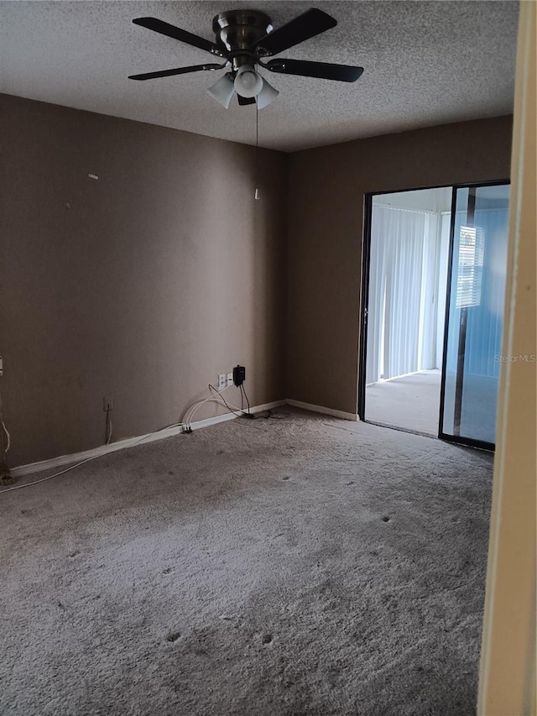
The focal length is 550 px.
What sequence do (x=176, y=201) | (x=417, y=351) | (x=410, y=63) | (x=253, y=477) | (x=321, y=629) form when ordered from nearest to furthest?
(x=321, y=629) < (x=410, y=63) < (x=253, y=477) < (x=176, y=201) < (x=417, y=351)

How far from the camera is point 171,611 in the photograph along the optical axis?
2.26m

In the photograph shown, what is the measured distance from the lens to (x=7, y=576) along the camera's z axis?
250 cm

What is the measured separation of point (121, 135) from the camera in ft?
13.0

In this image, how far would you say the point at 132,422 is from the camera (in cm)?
429

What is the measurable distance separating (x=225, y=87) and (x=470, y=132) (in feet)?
7.30

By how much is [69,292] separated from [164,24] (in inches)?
83.7

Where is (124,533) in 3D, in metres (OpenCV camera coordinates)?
(-0.76, 0.92, 2.91)

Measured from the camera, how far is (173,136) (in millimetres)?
4285

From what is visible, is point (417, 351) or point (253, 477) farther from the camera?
point (417, 351)

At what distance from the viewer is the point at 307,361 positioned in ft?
17.5

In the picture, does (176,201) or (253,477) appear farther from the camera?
(176,201)

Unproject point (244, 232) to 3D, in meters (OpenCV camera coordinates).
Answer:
(-0.21, -1.12, 4.94)

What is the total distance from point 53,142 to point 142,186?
709mm

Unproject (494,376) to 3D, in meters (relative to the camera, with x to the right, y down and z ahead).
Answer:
(1.68, 0.14, 4.11)

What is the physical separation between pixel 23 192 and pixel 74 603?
8.19 ft

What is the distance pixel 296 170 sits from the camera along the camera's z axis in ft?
17.0

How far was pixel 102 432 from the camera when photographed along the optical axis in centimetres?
411

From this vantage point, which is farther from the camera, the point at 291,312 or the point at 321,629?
the point at 291,312

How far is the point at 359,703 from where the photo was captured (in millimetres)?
1791

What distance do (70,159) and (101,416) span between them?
1.80 metres

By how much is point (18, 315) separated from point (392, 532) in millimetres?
2630

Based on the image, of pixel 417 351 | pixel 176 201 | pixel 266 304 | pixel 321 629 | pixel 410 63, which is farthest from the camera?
pixel 417 351
